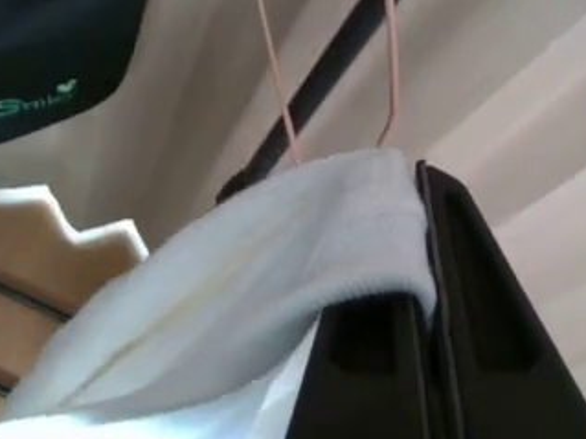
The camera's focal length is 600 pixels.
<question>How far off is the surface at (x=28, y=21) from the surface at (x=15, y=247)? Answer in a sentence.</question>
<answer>distance from the surface at (x=15, y=247) to the surface at (x=28, y=21) is roughly 82.0cm</answer>
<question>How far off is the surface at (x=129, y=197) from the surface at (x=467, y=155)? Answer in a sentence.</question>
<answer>distance from the surface at (x=467, y=155) to the surface at (x=129, y=197) is roughly 71.6cm</answer>
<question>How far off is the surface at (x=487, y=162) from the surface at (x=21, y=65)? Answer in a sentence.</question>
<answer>distance from the surface at (x=21, y=65) to the surface at (x=487, y=162) is roughly 55.7cm</answer>
